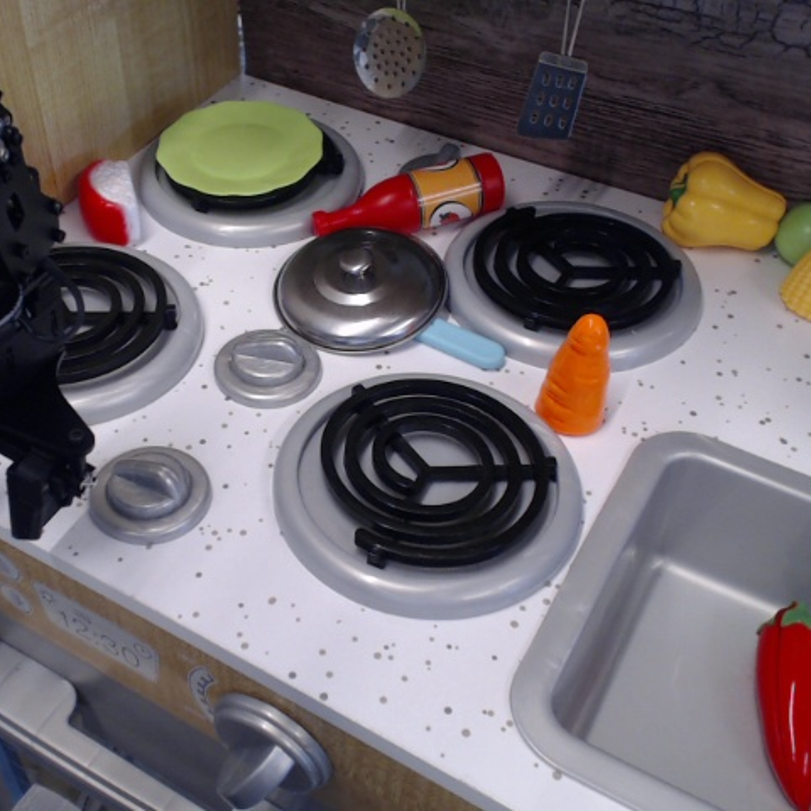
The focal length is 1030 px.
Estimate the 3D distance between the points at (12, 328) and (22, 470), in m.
0.053
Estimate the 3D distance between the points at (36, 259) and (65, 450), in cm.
6.8
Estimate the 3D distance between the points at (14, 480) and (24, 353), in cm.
4.7
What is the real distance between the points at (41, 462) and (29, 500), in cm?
1.7
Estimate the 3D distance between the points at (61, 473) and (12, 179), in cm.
11.5
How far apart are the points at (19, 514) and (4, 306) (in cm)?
9.0
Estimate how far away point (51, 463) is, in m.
0.375
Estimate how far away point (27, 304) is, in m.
0.357
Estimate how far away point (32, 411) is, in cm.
37.1
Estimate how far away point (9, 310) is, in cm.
34.1
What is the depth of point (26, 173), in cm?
31.5
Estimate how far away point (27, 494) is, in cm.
37.7
